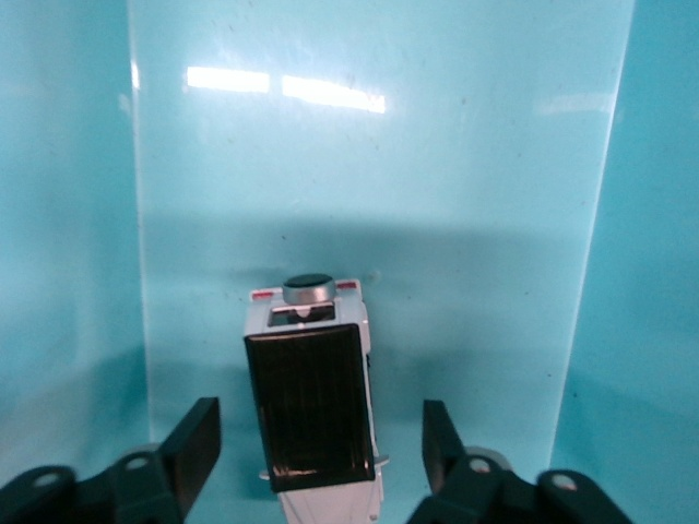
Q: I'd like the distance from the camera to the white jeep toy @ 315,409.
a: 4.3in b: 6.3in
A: b
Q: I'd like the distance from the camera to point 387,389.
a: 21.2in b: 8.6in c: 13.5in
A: b
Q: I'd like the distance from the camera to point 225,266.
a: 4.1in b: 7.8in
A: b
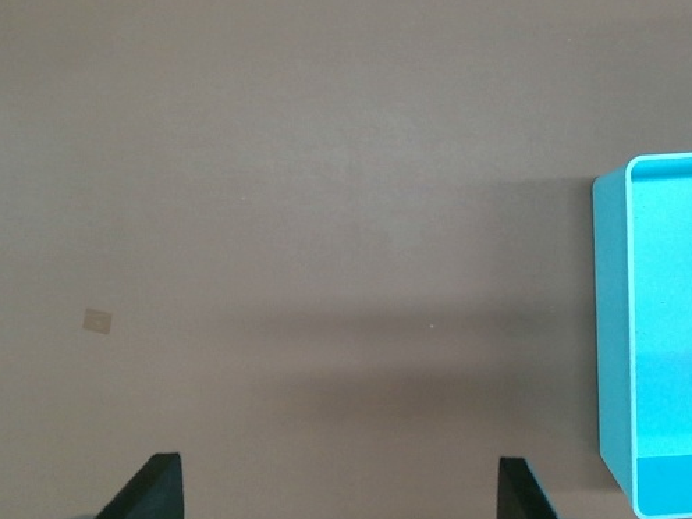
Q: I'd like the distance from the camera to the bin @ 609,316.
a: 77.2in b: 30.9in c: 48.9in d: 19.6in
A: d
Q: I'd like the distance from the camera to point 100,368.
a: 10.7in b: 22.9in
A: b
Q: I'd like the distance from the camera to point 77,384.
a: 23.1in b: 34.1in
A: a
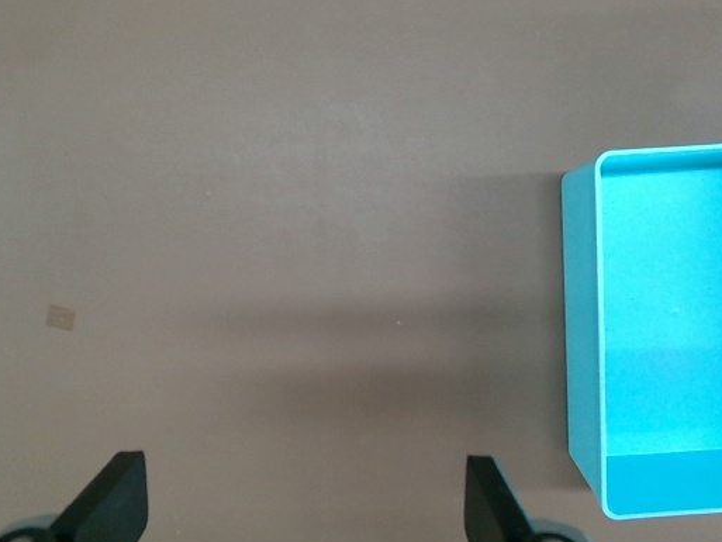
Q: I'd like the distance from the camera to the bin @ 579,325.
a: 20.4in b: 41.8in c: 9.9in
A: a
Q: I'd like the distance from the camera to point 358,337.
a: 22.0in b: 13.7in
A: a
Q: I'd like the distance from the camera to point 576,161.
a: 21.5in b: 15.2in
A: a
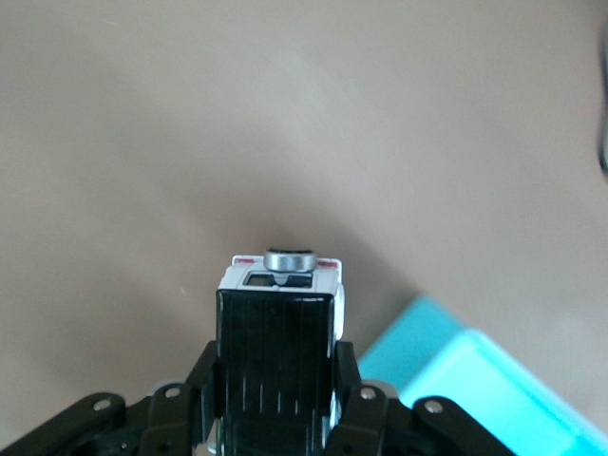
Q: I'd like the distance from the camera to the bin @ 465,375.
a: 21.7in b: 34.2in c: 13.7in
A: c
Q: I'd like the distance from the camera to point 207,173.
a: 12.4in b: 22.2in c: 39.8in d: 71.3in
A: a
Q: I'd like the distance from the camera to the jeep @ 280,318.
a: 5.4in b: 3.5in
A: a
